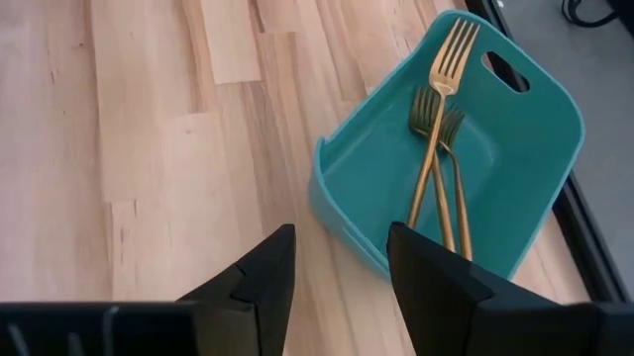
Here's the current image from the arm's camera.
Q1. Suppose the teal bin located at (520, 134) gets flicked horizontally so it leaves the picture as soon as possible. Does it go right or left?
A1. Right

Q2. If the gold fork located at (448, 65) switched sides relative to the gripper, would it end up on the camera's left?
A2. Yes

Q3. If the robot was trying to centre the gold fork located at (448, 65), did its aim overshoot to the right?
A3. No

